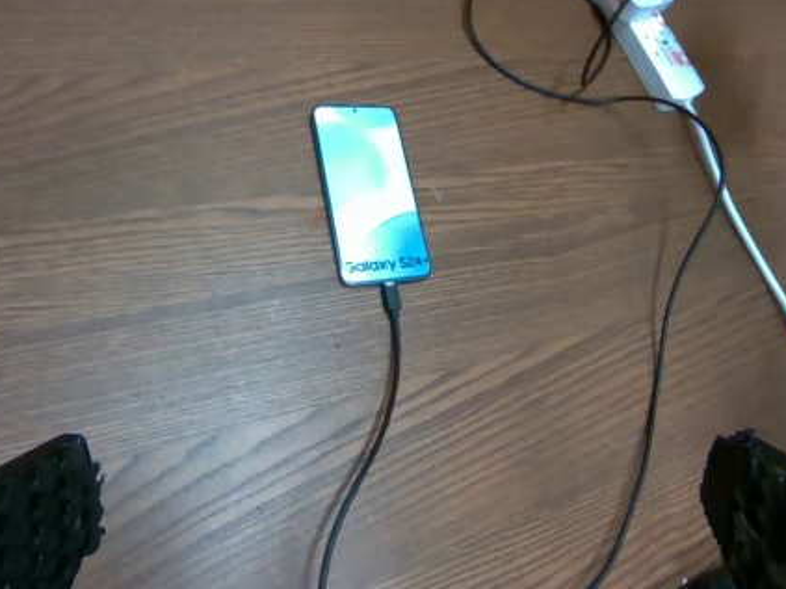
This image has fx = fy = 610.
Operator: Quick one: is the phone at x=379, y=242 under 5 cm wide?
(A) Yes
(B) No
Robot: B
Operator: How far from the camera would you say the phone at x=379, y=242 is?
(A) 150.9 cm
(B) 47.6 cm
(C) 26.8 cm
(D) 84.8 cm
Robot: B
